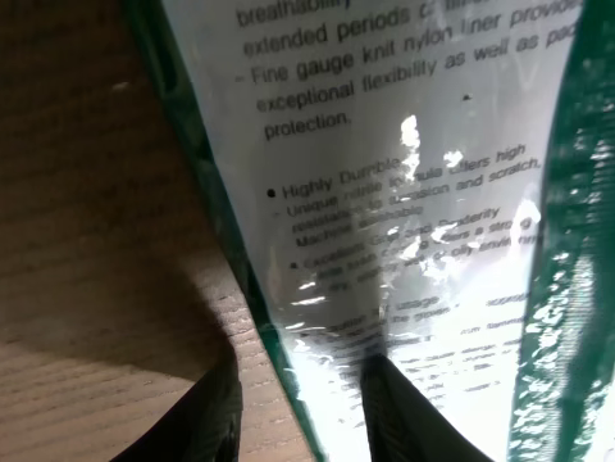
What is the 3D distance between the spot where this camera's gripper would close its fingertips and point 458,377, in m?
0.038

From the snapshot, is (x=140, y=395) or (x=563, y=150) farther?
(x=140, y=395)

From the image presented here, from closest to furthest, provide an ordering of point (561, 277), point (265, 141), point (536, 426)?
point (265, 141) < point (561, 277) < point (536, 426)

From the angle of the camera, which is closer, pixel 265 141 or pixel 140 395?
pixel 265 141

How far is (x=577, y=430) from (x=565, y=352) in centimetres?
3.3

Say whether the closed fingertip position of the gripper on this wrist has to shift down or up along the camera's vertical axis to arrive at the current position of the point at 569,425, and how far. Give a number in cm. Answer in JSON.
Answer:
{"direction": "down", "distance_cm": 1.8}

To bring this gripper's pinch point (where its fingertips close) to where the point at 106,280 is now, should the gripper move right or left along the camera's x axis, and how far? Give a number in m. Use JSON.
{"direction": "left", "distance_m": 0.034}

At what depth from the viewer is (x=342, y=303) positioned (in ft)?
0.268

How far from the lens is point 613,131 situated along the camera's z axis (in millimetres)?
69

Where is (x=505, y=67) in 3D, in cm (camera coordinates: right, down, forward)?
(3.0, -2.5, 6.3)

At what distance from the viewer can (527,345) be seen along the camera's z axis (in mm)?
94

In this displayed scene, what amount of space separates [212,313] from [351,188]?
1.54 inches

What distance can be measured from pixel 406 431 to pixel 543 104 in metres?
0.055

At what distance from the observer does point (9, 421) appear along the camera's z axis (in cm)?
8.9

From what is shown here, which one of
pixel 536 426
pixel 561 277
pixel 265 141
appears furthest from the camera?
pixel 536 426

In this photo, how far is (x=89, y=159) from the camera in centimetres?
6.4

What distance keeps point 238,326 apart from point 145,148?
4.2 cm

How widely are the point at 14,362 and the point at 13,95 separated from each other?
0.177 feet

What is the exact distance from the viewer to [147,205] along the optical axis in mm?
70

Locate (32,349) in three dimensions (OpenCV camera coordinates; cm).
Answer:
(-5.4, 2.3, 8.0)

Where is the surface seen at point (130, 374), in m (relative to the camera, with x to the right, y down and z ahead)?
(-0.039, 0.031, 0.089)

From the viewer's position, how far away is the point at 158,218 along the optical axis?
2.81 inches

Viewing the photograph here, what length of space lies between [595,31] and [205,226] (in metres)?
0.068

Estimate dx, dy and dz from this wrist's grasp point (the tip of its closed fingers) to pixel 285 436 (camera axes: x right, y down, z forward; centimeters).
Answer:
(-0.3, 2.2, 1.8)

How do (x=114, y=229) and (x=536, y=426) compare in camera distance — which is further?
(x=536, y=426)

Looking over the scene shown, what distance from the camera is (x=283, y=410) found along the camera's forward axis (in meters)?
0.105

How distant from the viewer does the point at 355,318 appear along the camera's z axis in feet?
0.277
